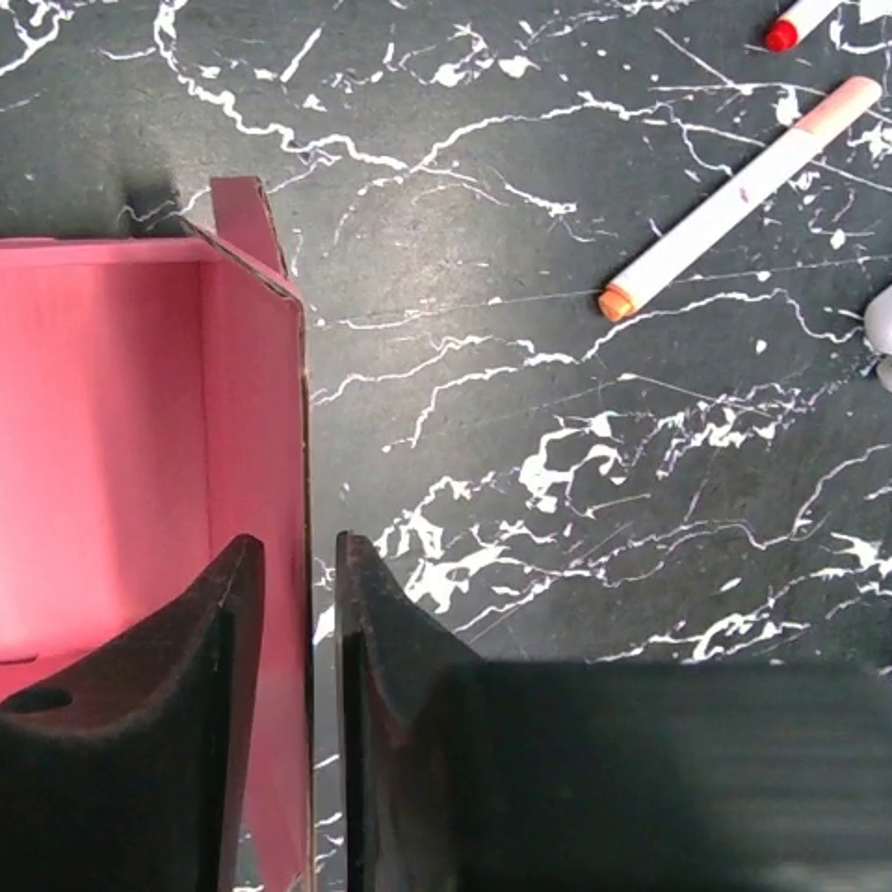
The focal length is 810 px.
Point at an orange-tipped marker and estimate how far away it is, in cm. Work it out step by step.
Pixel: (792, 149)
Edge pixels: (605, 313), (873, 80)
Size in the image = √((873 − 605)² + (313 − 80)²) = 355 px
Real size ≈ 12.5 cm
Distance from the camera = focal length × real size / size in the image = 810 × 12.5 / 355 = 28.5 cm
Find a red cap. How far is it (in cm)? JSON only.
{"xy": [781, 36], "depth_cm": 25.7}
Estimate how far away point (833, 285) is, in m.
0.307
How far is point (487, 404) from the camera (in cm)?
27.1
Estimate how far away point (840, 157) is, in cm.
28.9
